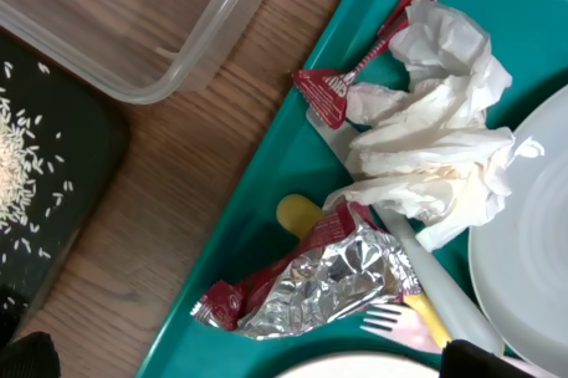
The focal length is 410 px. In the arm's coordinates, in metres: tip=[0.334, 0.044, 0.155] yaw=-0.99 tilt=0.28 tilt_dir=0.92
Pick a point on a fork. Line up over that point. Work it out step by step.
Fork: pixel (395, 323)
Where the gripper would land: (274, 219)
Offset right in the image ~ 0.076 m
Offset up in the image ~ -0.062 m
Image right, in the arm's axes = (cos(yaw), sin(yaw)) = (cos(-0.99), sin(-0.99)) = (0.549, -0.836)
Image up, in the arm's axes = (-sin(yaw), cos(yaw)) = (0.836, 0.549)
Move = offset right * image right + offset up * image up = 0.076 * (0.549, -0.836) + (-0.062) * (0.836, 0.549) = (-0.010, -0.098) m
Target = tip + move = (0.334, 0.044) + (-0.010, -0.098) = (0.324, -0.054) m
Distance to move = sqrt((-0.010)**2 + (-0.098)**2) = 0.099 m
Lined up before the move (within 0.02 m)? 0.099 >= 0.02, so no
